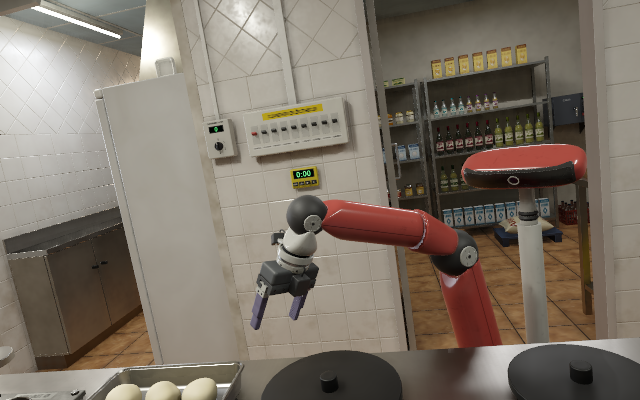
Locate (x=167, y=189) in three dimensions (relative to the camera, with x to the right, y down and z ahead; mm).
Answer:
(-867, -60, 2285)

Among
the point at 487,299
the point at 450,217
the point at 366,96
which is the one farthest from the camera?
the point at 450,217

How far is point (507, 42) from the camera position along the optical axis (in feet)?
14.350

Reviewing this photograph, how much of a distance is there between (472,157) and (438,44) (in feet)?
13.023

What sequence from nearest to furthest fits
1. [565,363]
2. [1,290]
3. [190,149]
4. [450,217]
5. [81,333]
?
[565,363]
[190,149]
[1,290]
[81,333]
[450,217]

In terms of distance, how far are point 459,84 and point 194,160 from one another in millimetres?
3395

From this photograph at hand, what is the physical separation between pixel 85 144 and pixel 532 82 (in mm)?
4529

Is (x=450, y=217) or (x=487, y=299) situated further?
(x=450, y=217)

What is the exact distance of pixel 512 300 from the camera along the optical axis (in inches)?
109.16

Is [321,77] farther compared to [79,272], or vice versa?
[79,272]

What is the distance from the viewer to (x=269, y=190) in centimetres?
209.3

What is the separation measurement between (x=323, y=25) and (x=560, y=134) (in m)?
3.668

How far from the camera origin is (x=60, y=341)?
108.34 inches

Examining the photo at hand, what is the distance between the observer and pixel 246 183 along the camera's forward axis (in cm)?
210.5

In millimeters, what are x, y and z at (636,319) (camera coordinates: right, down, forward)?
(1517, 573, 1927)

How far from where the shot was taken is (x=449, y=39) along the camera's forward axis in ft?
14.619

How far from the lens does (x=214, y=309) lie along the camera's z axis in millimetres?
2371

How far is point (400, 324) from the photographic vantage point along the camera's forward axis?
6.882 feet

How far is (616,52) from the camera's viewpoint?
1749 millimetres

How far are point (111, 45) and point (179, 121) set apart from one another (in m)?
2.459

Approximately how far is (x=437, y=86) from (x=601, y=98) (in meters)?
2.905

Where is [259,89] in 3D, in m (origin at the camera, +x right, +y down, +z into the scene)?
(-0.303, -0.553, 2.011)

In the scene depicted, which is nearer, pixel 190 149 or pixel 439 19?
pixel 190 149
